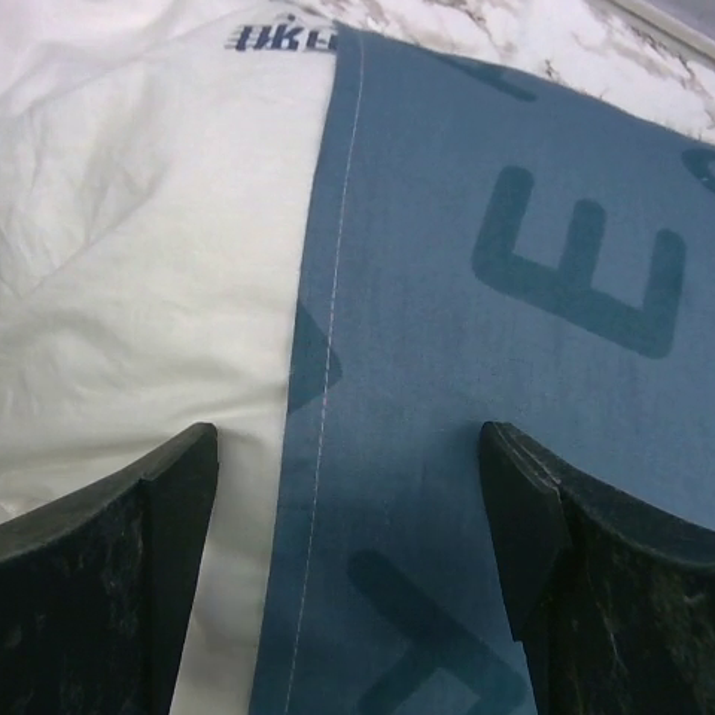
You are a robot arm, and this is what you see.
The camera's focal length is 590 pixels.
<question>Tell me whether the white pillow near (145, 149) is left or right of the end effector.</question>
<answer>Left.</answer>
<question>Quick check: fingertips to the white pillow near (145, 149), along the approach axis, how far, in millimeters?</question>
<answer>About 79 millimeters.</answer>
